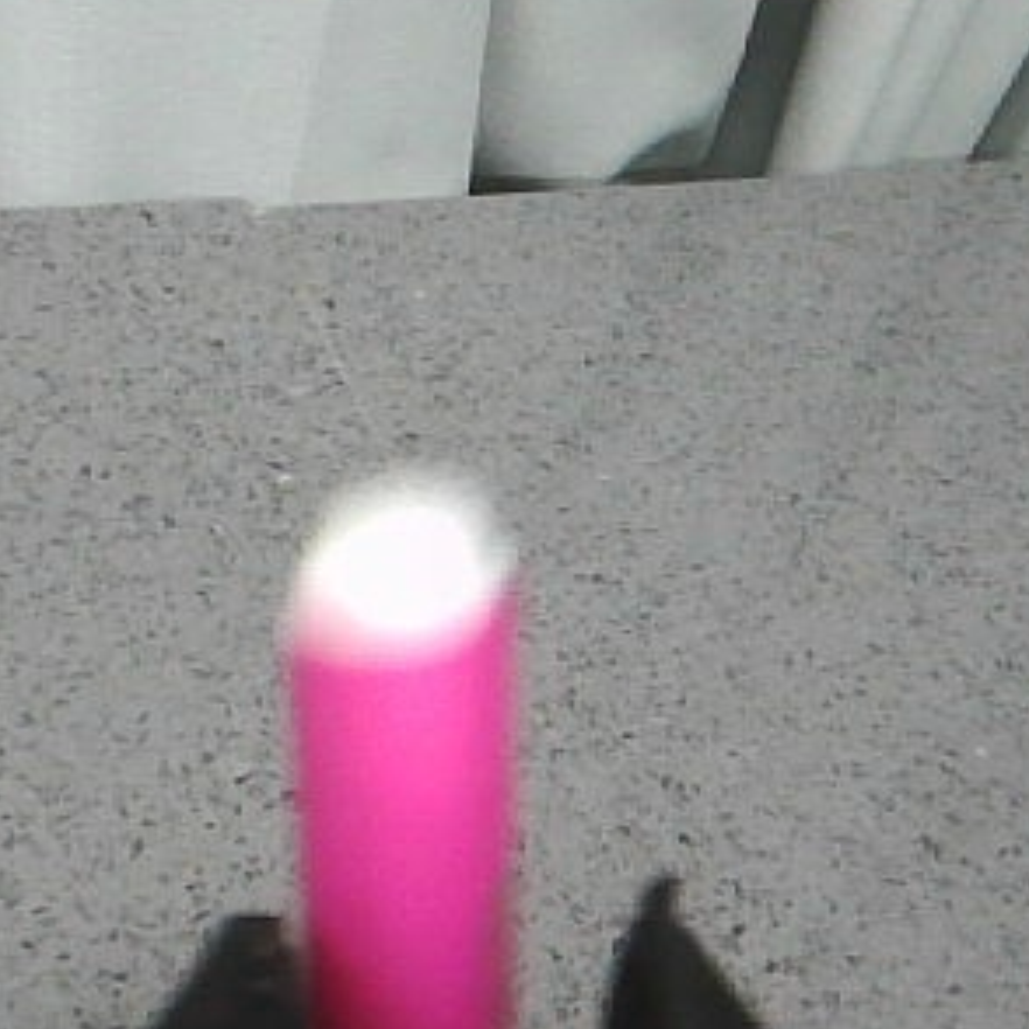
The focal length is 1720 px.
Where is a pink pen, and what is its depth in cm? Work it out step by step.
Pixel: (404, 600)
Edges: (309, 970), (508, 969)
Apparent size = √((508 - 309)² + (970 - 969)²) = 199 px
Physical size ≈ 1.2 cm
Distance from the camera = focal length × physical size / apparent size = 1720 × 1.2 / 199 = 10.4 cm
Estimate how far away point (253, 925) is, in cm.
10.9
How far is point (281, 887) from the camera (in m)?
0.28
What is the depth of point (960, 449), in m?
0.41
